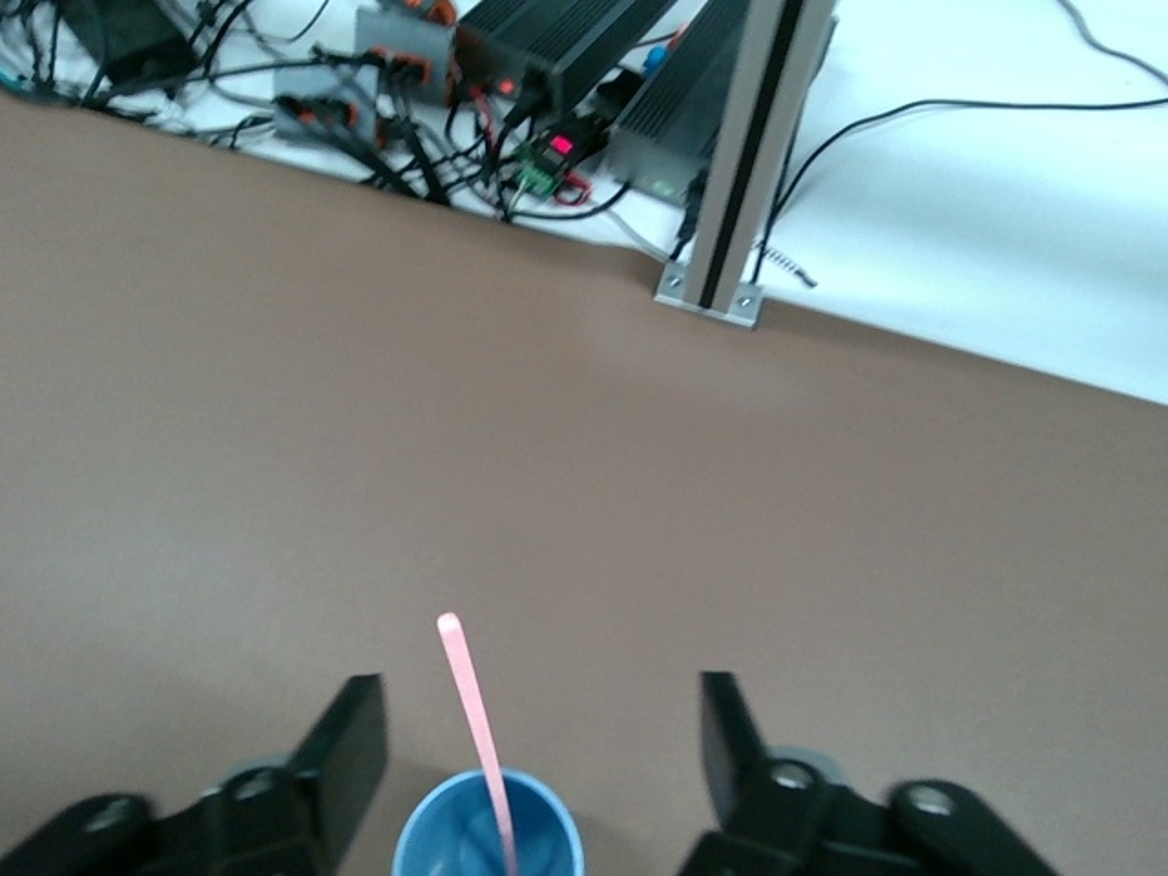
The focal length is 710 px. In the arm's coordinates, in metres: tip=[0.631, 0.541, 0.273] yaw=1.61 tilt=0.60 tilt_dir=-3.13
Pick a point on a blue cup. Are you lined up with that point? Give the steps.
Blue cup: at (451, 834)
Where the gripper would land, going straight down: (557, 765)
Gap right in the image ≈ -0.049 m
Gap up in the image ≈ -0.033 m
Image right, in the arm's axes = (cos(yaw), sin(yaw)) = (cos(1.61), sin(1.61)) = (-0.039, 0.999)
Image up, in the arm's axes = (-sin(yaw), cos(yaw)) = (-0.999, -0.039)
Move = gap right * image right + gap up * image up = -0.049 * (-0.039, 0.999) + (-0.033) * (-0.999, -0.039) = (0.035, -0.048) m
Goal = tip + move = (0.631, 0.541) + (0.035, -0.048) = (0.666, 0.493) m
Distance to move = sqrt(0.035^2 + (-0.048)^2) = 0.059 m
Lined up (within 0.02 m)? 0.059 >= 0.02, so no
